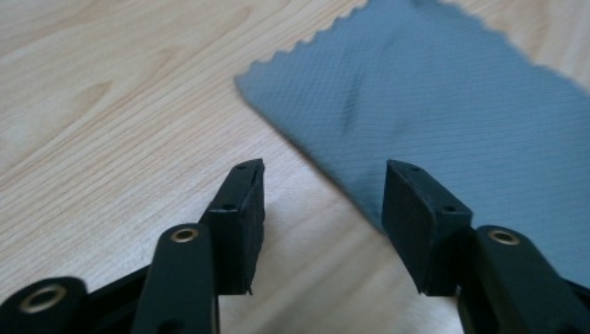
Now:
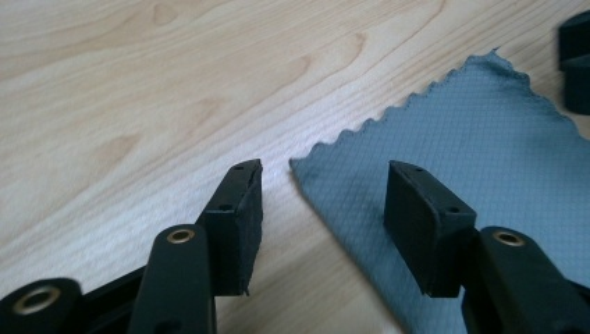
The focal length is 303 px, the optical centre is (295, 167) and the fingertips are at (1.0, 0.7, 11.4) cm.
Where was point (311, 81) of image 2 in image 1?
[251, 24]
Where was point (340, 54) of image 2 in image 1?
[275, 1]
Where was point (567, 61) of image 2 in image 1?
out of view
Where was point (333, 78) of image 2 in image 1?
[270, 20]
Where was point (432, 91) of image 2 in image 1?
[355, 14]
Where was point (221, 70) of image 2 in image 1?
[176, 26]
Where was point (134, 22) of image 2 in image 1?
[100, 2]
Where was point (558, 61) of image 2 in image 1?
out of view
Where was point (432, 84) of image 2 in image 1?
[354, 8]
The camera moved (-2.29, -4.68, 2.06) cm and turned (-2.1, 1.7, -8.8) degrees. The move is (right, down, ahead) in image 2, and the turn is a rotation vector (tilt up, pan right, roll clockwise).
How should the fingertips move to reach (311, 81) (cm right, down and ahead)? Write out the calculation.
In image 1: (251, 24)
Lens distortion: small
Without the rotation = (251, 24) rotated by (2.1, -1.7, 8.8) degrees = (265, 4)
Disparity in y = 4 − 81 = -77 px
Pixels from centre = 4 − 167 = -163 px
Depth = (focal length × move down − pixels from centre × move ahead) ÷ disparity = (303 × (-4.68) − (-163) × 2.06) ÷ (-77) = (-1418.04 − (-335.78)) ÷ (-77) = -1082.26 ÷ (-77) = 14.1 cm
Right of the camera = (x − centre x) × depth ÷ focal length = (311 − 295) × 14.1 ÷ 303 = 0.7 cm
Down from the camera = (y − centre y) × depth ÷ focal length = (81 − 167) × 14.1 ÷ 303 = -4.0 cm
From the fingertips = (right, down, depth) − fingertips = (0.7, -4.0, 14.1) − (1.0, 0.7, 11.4) = (-0.3, -4.7, 2.7) cm
Is that point where the fingertips would close? no
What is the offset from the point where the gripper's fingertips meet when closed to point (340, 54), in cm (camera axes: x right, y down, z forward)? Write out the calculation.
In image 1: (275, 1)
Lens distortion: small
Without the rotation = (275, 1) rotated by (2.1, -1.7, 8.8) degrees = (293, -16)
Disparity in y = -16 − 54 = -70 px
Pixels from centre = -16 − 167 = -183 px
Depth = (focal length × move down − pixels from centre × move ahead) ÷ disparity = (303 × (-4.68) − (-183) × 2.06) ÷ (-70) = (-1418.04 − (-376.98)) ÷ (-70) = -1041.06 ÷ (-70) = 14.9 cm
Right of the camera = (x − centre x) × depth ÷ focal length = (340 − 295) × 14.9 ÷ 303 = 2.2 cm
Down from the camera = (y − centre y) × depth ÷ focal length = (54 − 167) × 14.9 ÷ 303 = -5.6 cm
From the fingertips = (right, down, depth) − fingertips = (2.2, -5.6, 14.9) − (1.0, 0.7, 11.4) = (1.2, -6.3, 3.5) cm
Is that point where the fingertips would close? no
